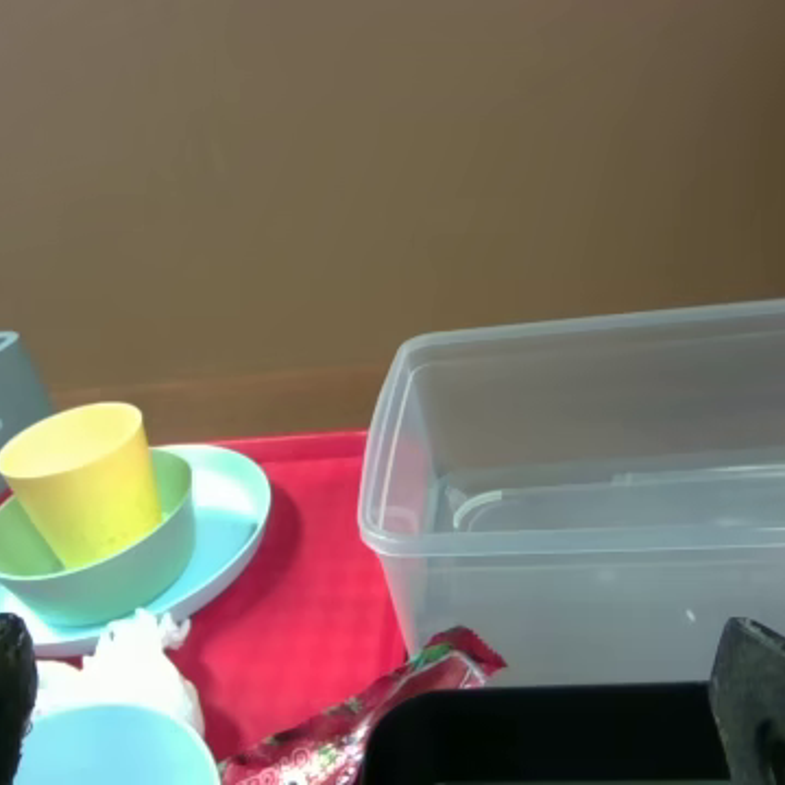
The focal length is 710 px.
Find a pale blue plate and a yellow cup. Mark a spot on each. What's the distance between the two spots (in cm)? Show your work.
Pale blue plate: pixel (232, 489), depth: about 43.7 cm
Yellow cup: pixel (77, 461), depth: about 35.8 cm
Gap in the image plane: about 6.8 cm
Depth gap = 43.7 - 35.8 = 7.9 cm
Distance = sqrt(gap in the image plane^2 + depth gap^2) = sqrt(6.8^2 + 7.9^2) = 10.4 cm
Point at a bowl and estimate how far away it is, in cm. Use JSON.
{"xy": [86, 596], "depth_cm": 34.5}
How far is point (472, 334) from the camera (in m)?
0.38
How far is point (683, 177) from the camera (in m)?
0.53
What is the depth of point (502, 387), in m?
0.39
